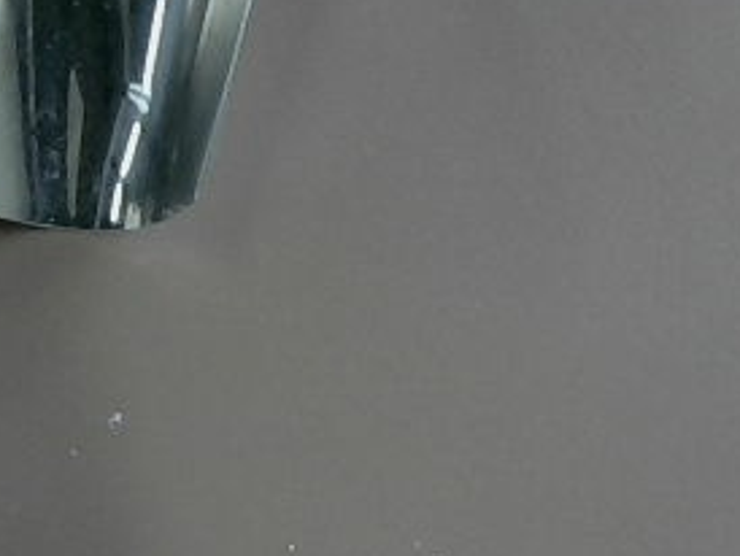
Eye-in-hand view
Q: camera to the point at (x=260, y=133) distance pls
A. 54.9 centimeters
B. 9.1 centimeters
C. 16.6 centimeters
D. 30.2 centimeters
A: D
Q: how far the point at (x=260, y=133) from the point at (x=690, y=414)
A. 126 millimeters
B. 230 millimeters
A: A
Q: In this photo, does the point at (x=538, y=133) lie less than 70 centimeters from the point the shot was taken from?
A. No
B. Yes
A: B
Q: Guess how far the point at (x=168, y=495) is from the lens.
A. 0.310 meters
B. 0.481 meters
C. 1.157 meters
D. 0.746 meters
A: A
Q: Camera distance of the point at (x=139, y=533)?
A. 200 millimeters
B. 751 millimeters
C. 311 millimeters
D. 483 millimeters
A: C
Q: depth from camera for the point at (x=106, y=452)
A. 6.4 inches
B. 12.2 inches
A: B
